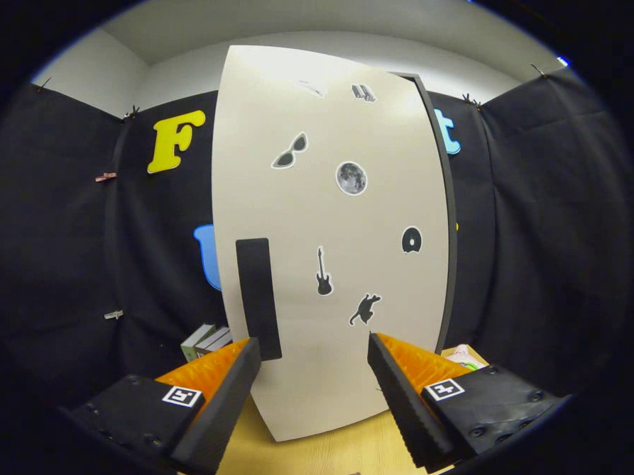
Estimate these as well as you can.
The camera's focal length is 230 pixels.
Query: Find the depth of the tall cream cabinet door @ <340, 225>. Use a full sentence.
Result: The z-distance from the camera to the tall cream cabinet door @ <340, 225> is 281 mm.
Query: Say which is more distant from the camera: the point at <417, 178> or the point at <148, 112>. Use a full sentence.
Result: In terms of distance to the camera, between the point at <417, 178> and the point at <148, 112> the larger belongs to the point at <148, 112>.
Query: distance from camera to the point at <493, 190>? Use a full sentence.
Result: The point at <493, 190> has a depth from the camera of 835 mm.
